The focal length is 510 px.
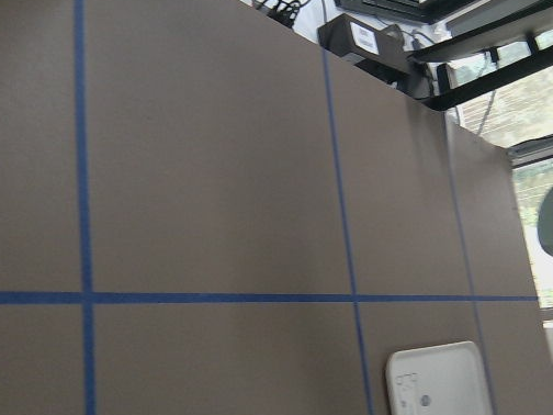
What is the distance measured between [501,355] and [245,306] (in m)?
0.54

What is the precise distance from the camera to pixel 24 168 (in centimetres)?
40.8

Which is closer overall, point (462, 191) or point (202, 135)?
point (202, 135)

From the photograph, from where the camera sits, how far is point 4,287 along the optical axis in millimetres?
376

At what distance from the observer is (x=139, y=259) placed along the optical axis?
45.7 cm

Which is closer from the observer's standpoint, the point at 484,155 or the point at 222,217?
the point at 222,217

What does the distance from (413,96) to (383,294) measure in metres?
0.38

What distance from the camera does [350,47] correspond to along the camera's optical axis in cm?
79.1

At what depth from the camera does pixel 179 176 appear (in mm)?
515

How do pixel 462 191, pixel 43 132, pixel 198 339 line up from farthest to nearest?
pixel 462 191, pixel 198 339, pixel 43 132

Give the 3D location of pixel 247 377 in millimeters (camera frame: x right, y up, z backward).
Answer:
(-29, -170, -505)

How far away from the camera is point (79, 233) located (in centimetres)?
42.6

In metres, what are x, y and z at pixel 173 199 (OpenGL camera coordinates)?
(-0.100, 0.008, -0.499)

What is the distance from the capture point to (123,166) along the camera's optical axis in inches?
18.59

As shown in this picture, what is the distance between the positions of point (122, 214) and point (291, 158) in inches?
9.50

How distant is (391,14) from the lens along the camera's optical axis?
1099mm

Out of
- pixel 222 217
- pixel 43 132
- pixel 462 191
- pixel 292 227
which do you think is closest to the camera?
pixel 43 132

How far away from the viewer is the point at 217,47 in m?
0.60

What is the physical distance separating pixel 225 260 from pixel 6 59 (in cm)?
26.3

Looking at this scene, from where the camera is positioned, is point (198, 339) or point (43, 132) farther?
point (198, 339)

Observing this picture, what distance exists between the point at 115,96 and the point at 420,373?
20.38 inches

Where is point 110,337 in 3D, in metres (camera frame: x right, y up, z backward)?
(-0.137, -0.107, -0.420)

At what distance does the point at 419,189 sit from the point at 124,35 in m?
0.50
